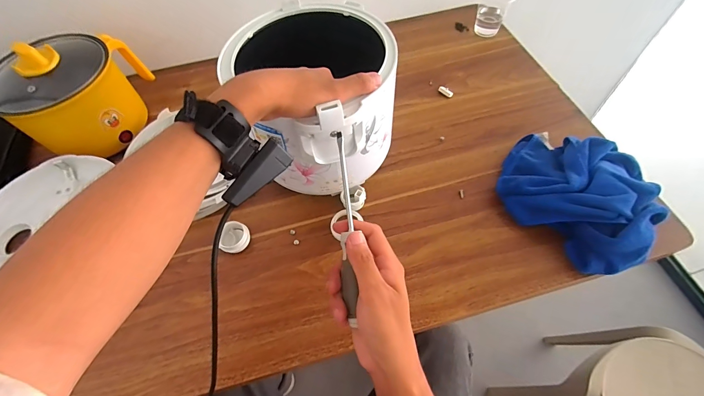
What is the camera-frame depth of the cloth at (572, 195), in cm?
42.5
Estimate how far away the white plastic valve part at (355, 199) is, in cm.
45.4
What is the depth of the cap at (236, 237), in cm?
43.7
